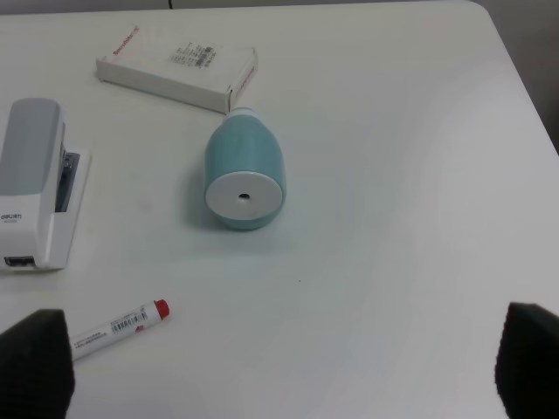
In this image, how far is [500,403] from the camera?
365 mm

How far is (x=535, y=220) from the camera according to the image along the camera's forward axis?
458 millimetres

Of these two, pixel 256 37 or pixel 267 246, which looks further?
pixel 256 37

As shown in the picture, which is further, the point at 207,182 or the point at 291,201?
the point at 291,201

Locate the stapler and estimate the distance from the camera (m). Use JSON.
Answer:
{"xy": [35, 179], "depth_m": 0.400}

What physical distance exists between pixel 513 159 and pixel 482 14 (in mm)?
239

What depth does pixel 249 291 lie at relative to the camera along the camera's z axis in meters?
0.418

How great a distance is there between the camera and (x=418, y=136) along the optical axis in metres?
0.519

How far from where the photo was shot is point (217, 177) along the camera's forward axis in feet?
1.282

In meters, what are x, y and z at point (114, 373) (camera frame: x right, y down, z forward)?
(-0.116, 0.115, 0.380)

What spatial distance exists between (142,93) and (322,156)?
20.5 centimetres

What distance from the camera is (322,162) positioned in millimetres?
499

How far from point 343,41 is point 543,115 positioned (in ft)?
1.786

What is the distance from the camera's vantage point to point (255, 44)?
0.610 meters

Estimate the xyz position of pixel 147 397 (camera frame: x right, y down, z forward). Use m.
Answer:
(-0.091, 0.129, 0.369)

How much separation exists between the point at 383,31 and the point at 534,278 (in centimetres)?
34.0

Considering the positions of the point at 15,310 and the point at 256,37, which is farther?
the point at 256,37

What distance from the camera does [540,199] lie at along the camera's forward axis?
47.2cm
